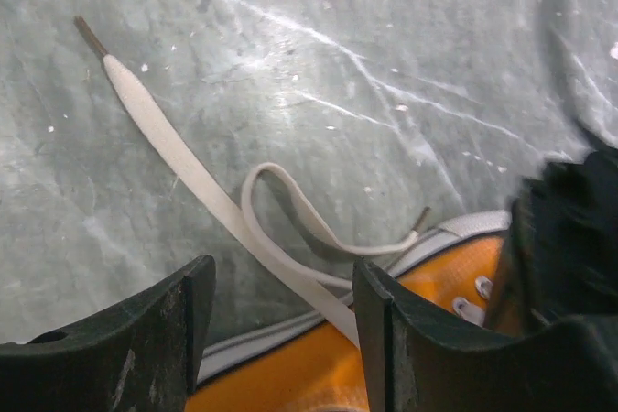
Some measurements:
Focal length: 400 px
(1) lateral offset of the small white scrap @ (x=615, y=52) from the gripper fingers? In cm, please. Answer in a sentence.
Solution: The left/right gap between the gripper fingers and the small white scrap @ (x=615, y=52) measures 23.1 cm right.
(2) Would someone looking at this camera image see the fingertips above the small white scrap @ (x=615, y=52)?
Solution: No.
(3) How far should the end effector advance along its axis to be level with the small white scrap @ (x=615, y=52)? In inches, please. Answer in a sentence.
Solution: Moving straight along its axis, the tool tip reaches the level of the small white scrap @ (x=615, y=52) after 7.4 in.
